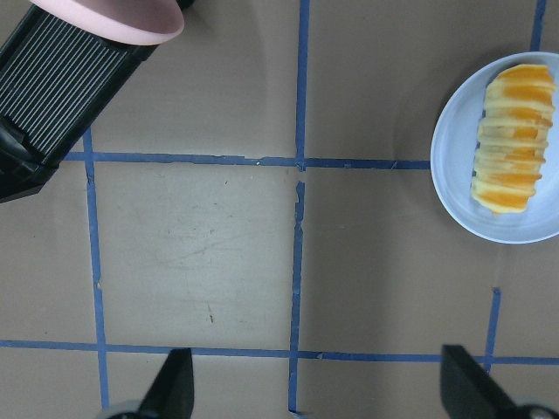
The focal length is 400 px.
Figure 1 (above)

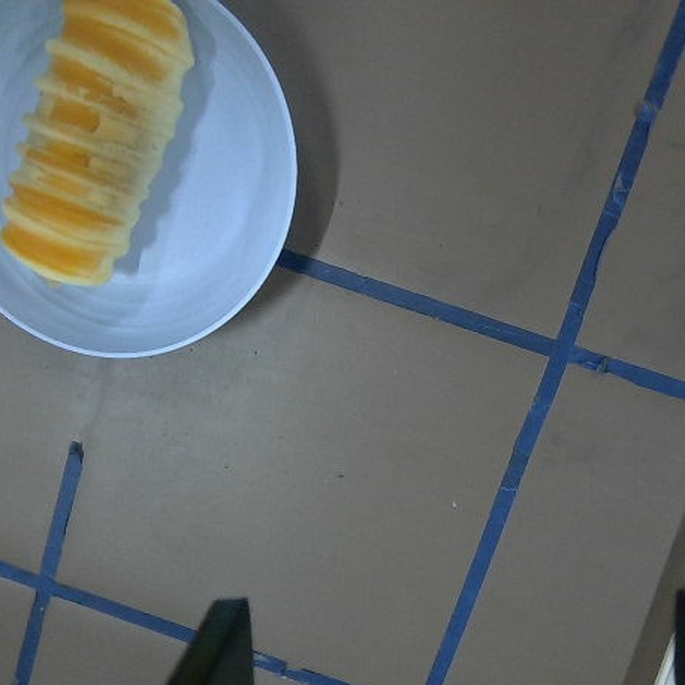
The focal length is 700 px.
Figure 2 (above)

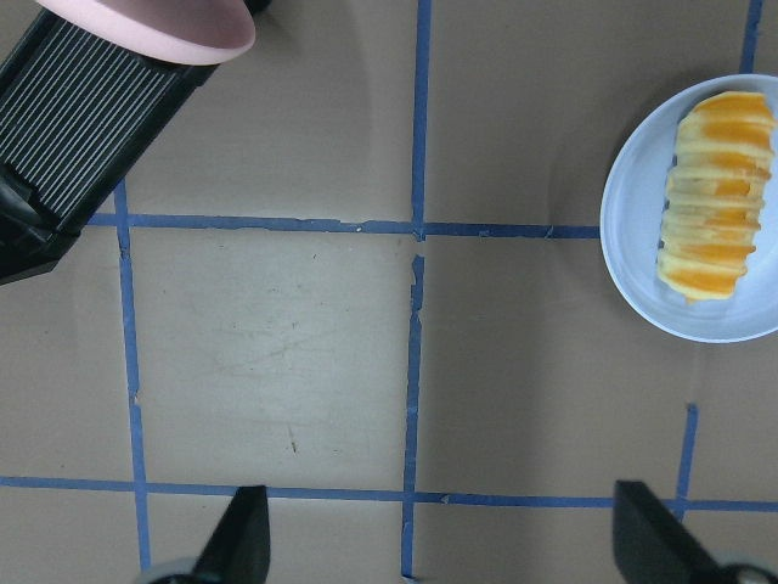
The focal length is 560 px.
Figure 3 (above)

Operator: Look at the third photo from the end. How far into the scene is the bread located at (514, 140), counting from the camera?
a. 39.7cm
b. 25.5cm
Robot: a
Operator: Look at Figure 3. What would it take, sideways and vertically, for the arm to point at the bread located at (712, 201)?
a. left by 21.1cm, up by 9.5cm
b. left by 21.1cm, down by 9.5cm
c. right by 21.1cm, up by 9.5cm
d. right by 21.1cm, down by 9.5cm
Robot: c
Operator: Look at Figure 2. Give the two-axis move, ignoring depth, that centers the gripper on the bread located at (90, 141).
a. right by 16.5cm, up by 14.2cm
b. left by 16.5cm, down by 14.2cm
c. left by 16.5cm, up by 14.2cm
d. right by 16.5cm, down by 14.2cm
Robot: c
